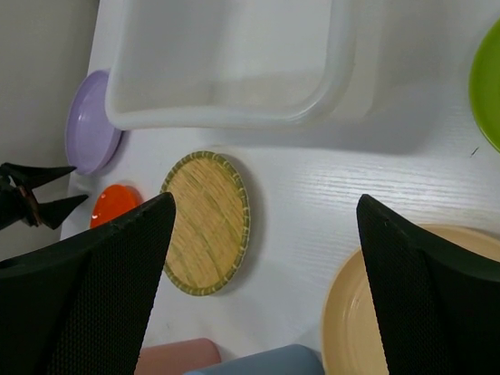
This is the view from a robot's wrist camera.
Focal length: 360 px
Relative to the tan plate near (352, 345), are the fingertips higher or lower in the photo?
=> higher
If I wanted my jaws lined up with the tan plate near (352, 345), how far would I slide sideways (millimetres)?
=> right: 73 millimetres
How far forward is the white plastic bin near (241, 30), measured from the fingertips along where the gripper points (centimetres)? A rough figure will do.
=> around 35 centimetres
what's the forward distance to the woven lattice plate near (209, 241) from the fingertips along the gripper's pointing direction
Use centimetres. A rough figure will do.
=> around 12 centimetres
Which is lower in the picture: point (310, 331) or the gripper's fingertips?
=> point (310, 331)
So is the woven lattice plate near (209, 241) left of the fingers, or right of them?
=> left
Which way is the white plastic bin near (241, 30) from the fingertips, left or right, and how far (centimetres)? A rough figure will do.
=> left: 5 centimetres
